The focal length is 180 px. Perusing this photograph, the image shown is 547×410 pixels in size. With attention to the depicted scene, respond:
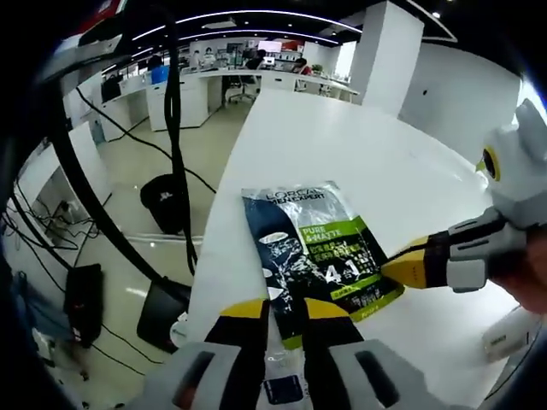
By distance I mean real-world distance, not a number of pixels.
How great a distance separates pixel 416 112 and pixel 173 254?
3.67 meters

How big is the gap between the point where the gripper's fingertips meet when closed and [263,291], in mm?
13

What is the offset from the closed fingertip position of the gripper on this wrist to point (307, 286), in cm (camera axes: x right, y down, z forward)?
(2.2, 0.4, 0.7)

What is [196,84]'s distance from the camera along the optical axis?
159.9cm

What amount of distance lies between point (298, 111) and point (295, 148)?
0.25m

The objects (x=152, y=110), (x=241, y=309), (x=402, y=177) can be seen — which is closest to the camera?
(x=241, y=309)

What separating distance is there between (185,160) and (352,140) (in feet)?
5.35

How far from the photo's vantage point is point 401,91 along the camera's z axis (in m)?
1.75

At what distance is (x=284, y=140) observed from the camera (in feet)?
0.98

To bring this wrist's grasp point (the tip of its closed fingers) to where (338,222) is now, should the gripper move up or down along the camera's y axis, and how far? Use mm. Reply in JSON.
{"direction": "up", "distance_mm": 43}

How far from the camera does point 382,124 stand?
0.56 meters

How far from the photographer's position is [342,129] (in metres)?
0.39

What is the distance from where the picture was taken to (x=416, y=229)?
19.1 centimetres

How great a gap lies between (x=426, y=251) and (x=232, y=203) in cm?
18.4

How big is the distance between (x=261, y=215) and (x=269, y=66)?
4.42m

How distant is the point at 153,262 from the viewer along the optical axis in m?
0.83

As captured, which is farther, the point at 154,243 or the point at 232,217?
the point at 154,243

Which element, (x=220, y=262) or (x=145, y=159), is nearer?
(x=220, y=262)

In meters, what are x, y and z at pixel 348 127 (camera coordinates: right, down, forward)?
(0.174, -0.232, 0.414)

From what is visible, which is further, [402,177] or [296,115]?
[296,115]

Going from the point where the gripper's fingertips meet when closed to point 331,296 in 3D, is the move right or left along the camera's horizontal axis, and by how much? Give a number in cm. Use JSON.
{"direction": "right", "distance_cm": 4.1}

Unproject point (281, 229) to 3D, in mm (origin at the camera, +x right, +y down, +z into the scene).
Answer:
(0, 13, 166)

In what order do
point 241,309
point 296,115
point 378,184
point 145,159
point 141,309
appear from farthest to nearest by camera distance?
point 145,159 → point 141,309 → point 296,115 → point 378,184 → point 241,309

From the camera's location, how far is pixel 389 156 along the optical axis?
13.11 inches

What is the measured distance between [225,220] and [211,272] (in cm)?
5.4

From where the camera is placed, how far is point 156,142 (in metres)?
1.73

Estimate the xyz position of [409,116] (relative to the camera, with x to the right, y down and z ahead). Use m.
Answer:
(2.213, -1.719, 2.192)
